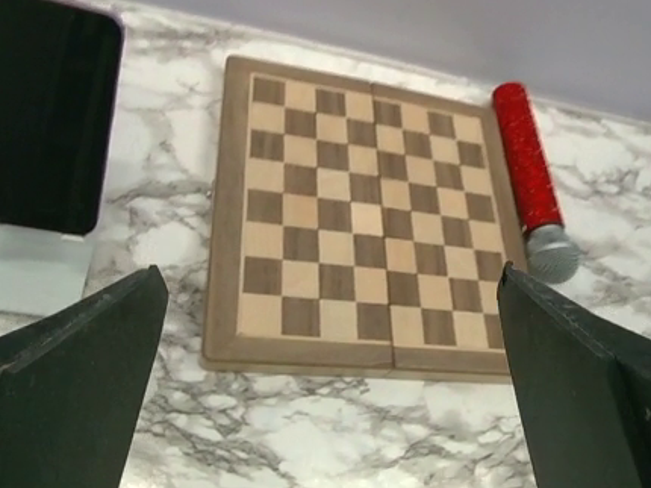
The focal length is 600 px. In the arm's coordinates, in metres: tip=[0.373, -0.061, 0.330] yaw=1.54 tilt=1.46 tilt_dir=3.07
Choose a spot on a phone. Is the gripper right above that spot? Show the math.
Phone: pixel (53, 55)
Going straight down, the gripper lands at: (184, 478)
Offset right in the picture: about -0.123 m
Offset up in the picture: about 0.196 m
Picture right, in the arm's axes = (cos(yaw), sin(yaw)) = (cos(1.54), sin(1.54)) = (0.031, 1.000)
Picture up, in the arm's axes = (-sin(yaw), cos(yaw)) = (-1.000, 0.031)
Move = offset right * picture right + offset up * picture up = -0.123 * (0.031, 1.000) + 0.196 * (-1.000, 0.031) = (-0.200, -0.117) m
New position = tip + move = (0.373, -0.061) + (-0.200, -0.117) = (0.173, -0.178) m
Length of the move = sqrt((-0.200)^2 + (-0.117)^2) = 0.232 m
Lined up (within 0.02 m)? 0.232 >= 0.02, so no
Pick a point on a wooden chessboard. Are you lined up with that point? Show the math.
Wooden chessboard: pixel (367, 226)
Going straight down, the gripper lands at: (184, 478)
Offset right in the picture: about 0.120 m
Offset up in the picture: about 0.203 m
Picture right, in the arm's axes = (cos(yaw), sin(yaw)) = (cos(1.54), sin(1.54)) = (0.031, 1.000)
Picture up, in the arm's axes = (-sin(yaw), cos(yaw)) = (-1.000, 0.031)
Move = offset right * picture right + offset up * picture up = 0.120 * (0.031, 1.000) + 0.203 * (-1.000, 0.031) = (-0.199, 0.126) m
New position = tip + move = (0.373, -0.061) + (-0.199, 0.126) = (0.174, 0.065) m
Length of the move = sqrt((-0.199)^2 + 0.126^2) = 0.236 m
Lined up (within 0.02 m)? 0.236 >= 0.02, so no
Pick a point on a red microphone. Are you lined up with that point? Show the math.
Red microphone: pixel (551, 249)
Going straight down, the gripper lands at: (184, 478)
Offset right in the picture: about 0.294 m
Offset up in the picture: about 0.203 m
Picture right, in the arm's axes = (cos(yaw), sin(yaw)) = (cos(1.54), sin(1.54)) = (0.031, 1.000)
Picture up, in the arm's axes = (-sin(yaw), cos(yaw)) = (-1.000, 0.031)
Move = offset right * picture right + offset up * picture up = 0.294 * (0.031, 1.000) + 0.203 * (-1.000, 0.031) = (-0.194, 0.300) m
New position = tip + move = (0.373, -0.061) + (-0.194, 0.300) = (0.179, 0.239) m
Length of the move = sqrt((-0.194)^2 + 0.300^2) = 0.357 m
Lined up (within 0.02 m)? 0.357 >= 0.02, so no
